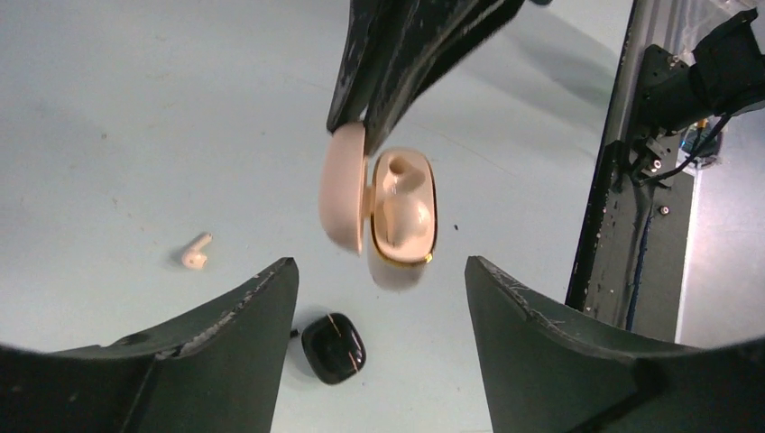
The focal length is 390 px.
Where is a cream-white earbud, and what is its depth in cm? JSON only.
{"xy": [192, 259], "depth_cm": 30.7}
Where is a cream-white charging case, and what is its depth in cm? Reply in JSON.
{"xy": [394, 200], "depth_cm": 13.6}
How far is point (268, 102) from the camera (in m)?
0.365
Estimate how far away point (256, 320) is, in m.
0.103
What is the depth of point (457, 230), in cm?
38.8
